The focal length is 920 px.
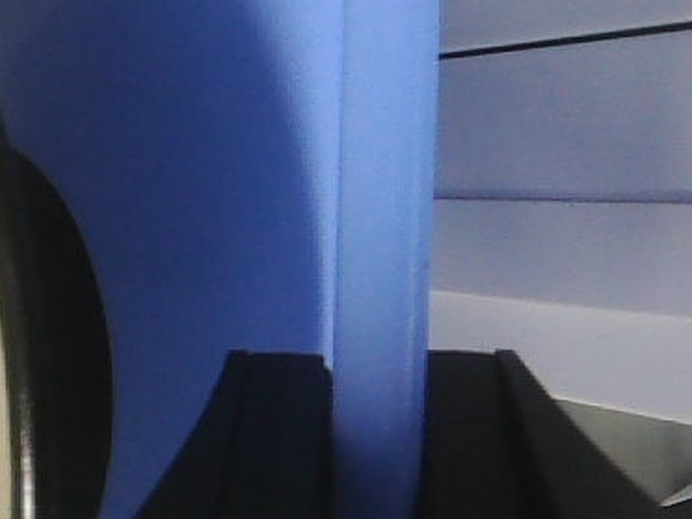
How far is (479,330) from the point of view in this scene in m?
0.23

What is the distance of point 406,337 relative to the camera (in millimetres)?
93

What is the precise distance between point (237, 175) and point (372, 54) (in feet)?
0.24

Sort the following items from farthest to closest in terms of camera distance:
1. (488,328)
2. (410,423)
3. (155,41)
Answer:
(488,328)
(155,41)
(410,423)

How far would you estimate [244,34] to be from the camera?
0.526 feet

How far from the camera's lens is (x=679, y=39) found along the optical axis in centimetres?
19.7

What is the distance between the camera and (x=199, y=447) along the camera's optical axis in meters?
0.09

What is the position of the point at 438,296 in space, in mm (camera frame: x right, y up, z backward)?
(24, -10, -246)

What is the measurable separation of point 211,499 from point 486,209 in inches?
6.10

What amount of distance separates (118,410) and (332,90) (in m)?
0.09

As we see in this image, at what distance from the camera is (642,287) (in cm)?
20.4

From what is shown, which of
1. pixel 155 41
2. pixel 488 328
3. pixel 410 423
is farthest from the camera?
pixel 488 328

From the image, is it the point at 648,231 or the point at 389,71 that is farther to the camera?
the point at 648,231

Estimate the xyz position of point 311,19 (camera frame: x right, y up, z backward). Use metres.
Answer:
(-0.006, 0.040, -0.151)

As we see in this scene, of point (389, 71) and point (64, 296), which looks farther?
point (64, 296)

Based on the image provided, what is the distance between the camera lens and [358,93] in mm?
97

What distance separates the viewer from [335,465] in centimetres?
9.1

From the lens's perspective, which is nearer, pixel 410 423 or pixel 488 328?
pixel 410 423

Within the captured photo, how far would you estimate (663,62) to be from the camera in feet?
0.66

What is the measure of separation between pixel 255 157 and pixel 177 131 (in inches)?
0.90

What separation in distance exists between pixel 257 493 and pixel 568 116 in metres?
0.16

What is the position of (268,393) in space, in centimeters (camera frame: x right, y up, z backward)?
(-0.8, -1.4, -9.6)
